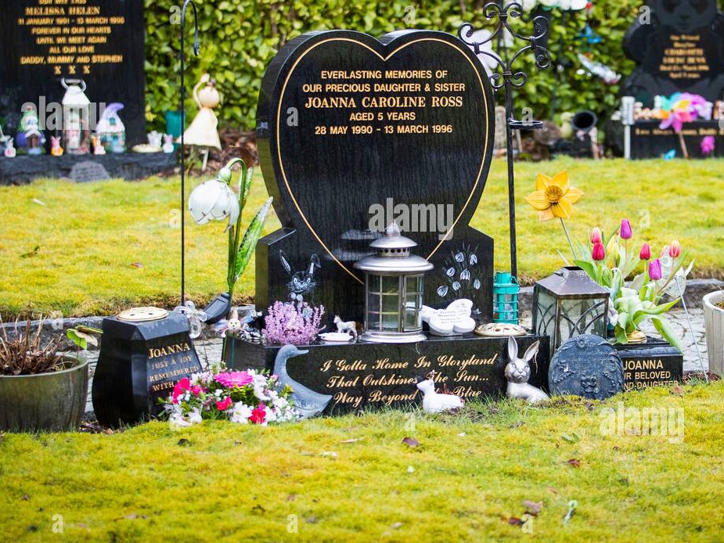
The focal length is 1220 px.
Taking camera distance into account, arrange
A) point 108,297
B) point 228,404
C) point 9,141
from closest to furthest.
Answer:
point 228,404
point 108,297
point 9,141

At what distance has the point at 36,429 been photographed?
21.4 feet

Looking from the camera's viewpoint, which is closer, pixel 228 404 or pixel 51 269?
pixel 228 404

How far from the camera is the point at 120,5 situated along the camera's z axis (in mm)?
12865

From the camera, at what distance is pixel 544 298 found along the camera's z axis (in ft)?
25.0

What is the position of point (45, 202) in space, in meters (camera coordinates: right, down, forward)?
(-2.88, -0.63, 11.27)

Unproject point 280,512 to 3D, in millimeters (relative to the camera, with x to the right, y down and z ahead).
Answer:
(-359, 1067, 5447)

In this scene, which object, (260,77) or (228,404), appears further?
(260,77)

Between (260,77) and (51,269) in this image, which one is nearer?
(51,269)

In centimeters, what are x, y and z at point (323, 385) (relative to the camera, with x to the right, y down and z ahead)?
(-22, 66, 709)

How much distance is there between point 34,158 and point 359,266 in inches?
238

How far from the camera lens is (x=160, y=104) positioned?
13.6 m

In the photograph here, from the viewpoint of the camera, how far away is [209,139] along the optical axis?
1263 cm

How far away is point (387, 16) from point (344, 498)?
9.67m

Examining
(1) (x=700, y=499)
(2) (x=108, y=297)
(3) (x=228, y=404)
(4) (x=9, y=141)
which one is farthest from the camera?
(4) (x=9, y=141)

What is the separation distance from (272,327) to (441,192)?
1.40 meters

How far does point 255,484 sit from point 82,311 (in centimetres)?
322

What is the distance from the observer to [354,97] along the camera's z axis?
739cm

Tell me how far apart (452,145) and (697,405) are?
218 cm

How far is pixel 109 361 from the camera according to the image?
684cm

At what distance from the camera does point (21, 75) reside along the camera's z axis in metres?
12.6

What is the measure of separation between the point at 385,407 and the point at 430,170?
1520 mm

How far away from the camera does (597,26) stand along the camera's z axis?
600 inches
